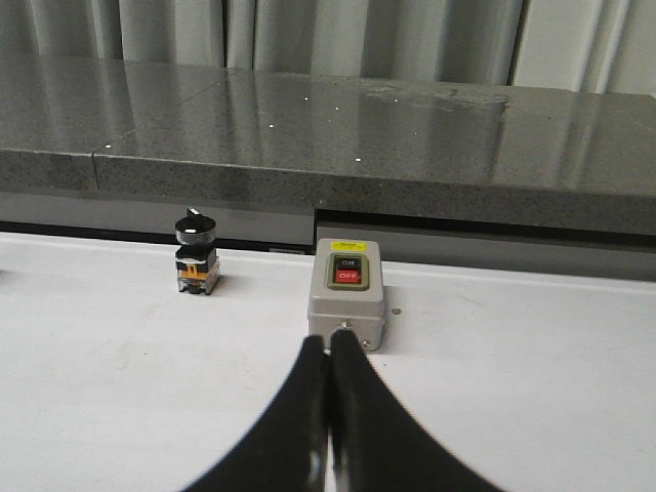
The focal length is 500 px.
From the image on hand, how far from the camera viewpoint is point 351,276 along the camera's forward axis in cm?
39.9

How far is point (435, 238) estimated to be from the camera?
20.52 inches

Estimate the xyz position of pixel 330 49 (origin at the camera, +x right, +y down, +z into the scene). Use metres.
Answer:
(0.012, -0.394, 1.082)

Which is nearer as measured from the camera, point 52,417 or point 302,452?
point 302,452

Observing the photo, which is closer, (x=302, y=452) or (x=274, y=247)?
(x=302, y=452)

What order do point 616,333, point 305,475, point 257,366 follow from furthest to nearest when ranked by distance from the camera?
1. point 616,333
2. point 257,366
3. point 305,475

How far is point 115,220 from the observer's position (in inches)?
21.37

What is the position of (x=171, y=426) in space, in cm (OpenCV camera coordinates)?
(-9.8, 12.3, 32.4)

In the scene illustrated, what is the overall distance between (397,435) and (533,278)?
1.598 ft

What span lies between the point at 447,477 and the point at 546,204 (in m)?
0.465

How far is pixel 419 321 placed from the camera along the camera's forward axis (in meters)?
0.439

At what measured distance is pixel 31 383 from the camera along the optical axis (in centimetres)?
35.1

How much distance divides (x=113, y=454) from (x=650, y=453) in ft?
1.096

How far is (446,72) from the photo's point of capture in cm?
108.1

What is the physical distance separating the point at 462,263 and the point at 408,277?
67 millimetres

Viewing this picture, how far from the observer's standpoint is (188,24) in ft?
3.427

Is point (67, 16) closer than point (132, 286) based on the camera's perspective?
No

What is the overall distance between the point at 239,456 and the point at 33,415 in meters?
0.324

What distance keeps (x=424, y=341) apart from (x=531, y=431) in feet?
0.342

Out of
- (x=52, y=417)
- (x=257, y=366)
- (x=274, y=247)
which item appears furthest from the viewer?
(x=274, y=247)

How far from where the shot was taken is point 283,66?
1.092 metres

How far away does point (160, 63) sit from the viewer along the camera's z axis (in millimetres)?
1094

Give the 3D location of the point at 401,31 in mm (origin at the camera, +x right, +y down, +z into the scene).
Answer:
(163, -433, 1083)
